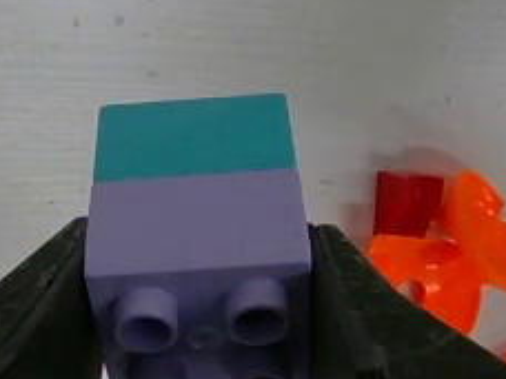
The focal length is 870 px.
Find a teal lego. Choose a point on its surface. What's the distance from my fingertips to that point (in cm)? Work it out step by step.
Where the fingertips would meet: at (203, 240), depth ≈ 14.9 cm
Teal lego: at (174, 138), depth ≈ 14.1 cm
Ahead = object depth - fingertip depth = 14.1 - 14.9 = -0.8 cm
Right of the fingertips ≈ -0.4 cm
Down from the fingertips ≈ -1.7 cm
Distance = √(ahead² + right² + down²) = √((-0.8)² + (-0.4)² + (-1.7)²) = 1.9 cm
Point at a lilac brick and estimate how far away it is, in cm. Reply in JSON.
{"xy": [194, 260], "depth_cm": 12.2}
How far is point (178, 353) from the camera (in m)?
0.131
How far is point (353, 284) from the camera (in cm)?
11.0
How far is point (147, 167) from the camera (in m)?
0.136
